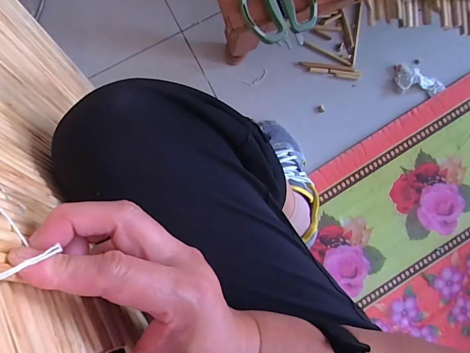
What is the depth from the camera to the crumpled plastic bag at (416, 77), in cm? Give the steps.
Edges: (393, 78), (445, 87)
Physical size across the view ≈ 10.2 cm
Apparent size = sqrt((445 - 393)^2 + (87 - 78)^2) = 53 px
Focal length ≈ 340 px
Distance = focal length * physical size / apparent size = 340 * 10.2 / 53 = 65.4 cm
